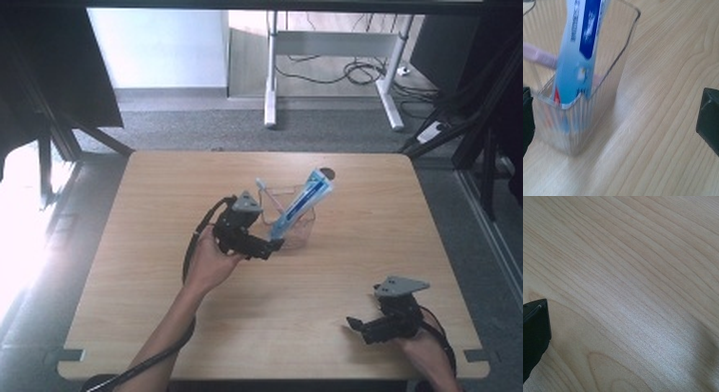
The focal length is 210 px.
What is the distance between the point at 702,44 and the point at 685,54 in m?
0.04

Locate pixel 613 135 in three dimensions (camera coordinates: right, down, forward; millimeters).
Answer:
(-8, 40, 219)

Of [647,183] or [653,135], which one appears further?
[653,135]

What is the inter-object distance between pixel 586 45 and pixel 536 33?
0.08 meters

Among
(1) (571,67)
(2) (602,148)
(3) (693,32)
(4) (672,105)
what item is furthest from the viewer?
(3) (693,32)

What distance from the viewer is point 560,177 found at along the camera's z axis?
188 millimetres

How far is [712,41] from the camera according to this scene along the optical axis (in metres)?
0.33

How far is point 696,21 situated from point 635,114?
215 millimetres

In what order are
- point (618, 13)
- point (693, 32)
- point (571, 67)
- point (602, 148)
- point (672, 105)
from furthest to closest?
point (693, 32), point (672, 105), point (602, 148), point (618, 13), point (571, 67)

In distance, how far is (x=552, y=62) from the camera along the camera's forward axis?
6.94 inches

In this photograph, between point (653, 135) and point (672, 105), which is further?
point (672, 105)

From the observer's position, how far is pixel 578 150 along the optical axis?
0.20m

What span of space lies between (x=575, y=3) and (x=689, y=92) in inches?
7.15

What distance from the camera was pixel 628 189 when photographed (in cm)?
19.2

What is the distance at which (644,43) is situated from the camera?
1.007 feet

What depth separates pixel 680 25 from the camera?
1.121 ft

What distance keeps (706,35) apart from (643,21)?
0.329 feet

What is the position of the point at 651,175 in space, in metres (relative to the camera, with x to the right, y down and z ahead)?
(0.030, 0.076, 0.203)

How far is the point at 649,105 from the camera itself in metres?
0.25

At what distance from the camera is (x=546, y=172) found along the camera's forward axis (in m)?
0.19

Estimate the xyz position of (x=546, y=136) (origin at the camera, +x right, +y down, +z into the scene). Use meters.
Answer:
(-0.069, 0.036, 0.185)
